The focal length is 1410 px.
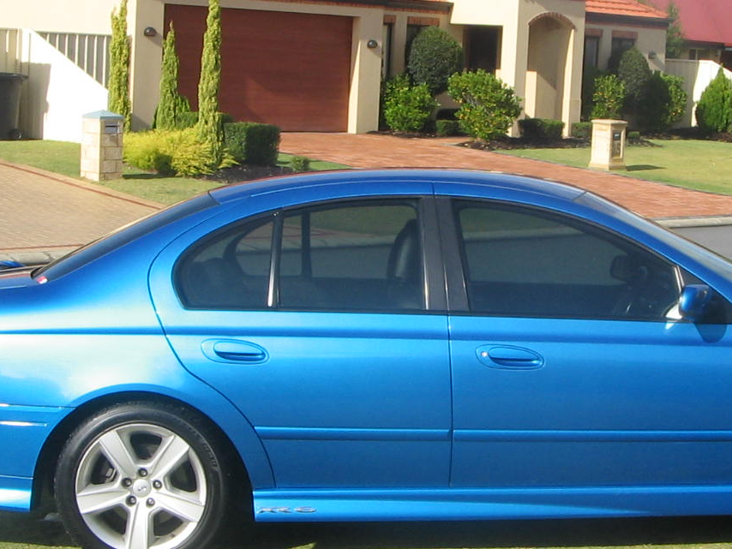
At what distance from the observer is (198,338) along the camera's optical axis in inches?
214

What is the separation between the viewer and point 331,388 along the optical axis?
540 cm

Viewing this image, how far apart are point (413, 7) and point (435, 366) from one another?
1086 inches

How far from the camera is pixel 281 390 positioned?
5.41 metres

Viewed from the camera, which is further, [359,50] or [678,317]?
[359,50]

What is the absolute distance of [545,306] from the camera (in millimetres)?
5535

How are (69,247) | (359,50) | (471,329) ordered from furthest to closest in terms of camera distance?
(359,50), (69,247), (471,329)

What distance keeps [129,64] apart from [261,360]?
73.6 feet

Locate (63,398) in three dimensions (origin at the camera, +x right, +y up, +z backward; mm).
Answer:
(-1142, -470, -5443)

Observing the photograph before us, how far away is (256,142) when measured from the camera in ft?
80.4

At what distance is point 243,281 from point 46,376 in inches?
32.3

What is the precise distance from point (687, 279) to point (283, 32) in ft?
83.1

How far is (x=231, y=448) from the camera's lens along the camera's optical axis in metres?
5.51

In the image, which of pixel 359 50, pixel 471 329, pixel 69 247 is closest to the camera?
pixel 471 329

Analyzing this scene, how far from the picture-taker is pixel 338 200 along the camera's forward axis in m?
5.71

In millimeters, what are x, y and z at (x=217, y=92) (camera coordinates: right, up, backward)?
(-2578, 3166, -24884)

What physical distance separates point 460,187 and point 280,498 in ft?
4.72

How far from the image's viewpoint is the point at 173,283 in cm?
555

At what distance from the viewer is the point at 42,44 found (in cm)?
2814

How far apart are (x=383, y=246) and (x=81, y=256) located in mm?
1262

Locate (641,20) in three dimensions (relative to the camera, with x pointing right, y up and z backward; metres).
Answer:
(7.25, 6.69, -36.77)

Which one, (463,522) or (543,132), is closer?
(463,522)
